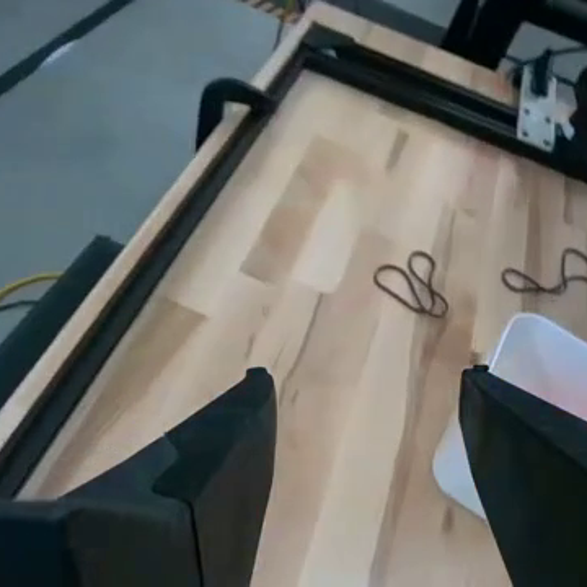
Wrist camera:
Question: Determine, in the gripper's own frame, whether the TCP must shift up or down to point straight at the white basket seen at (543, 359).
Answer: down

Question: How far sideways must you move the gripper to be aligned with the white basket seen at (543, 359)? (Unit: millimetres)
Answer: right by 168 millimetres

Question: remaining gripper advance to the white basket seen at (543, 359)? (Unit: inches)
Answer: roughly 11.4 inches

